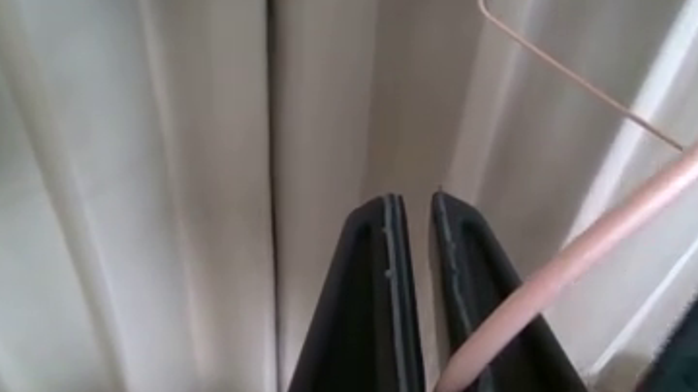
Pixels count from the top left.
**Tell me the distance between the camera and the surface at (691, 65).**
74.7 cm

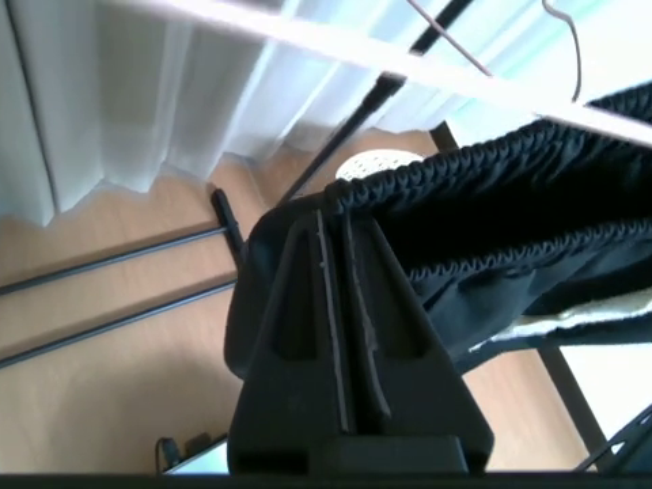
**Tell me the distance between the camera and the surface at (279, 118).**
122.9 cm

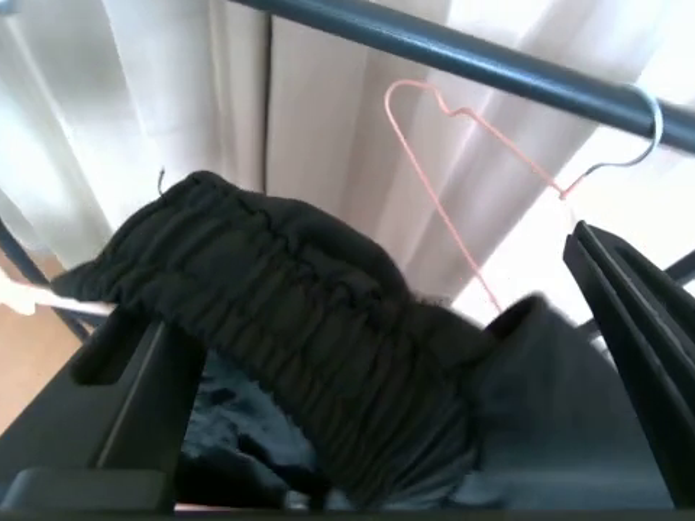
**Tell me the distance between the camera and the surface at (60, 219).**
120.8 cm

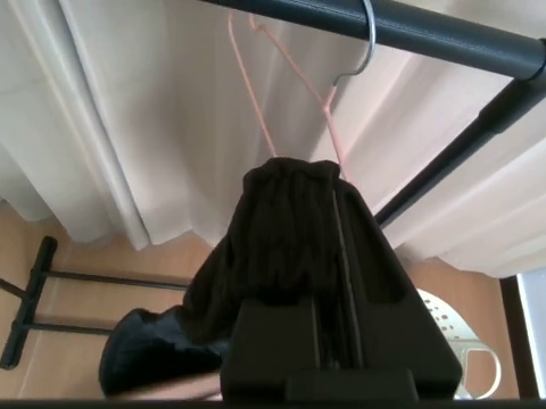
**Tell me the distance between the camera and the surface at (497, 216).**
94.7 cm

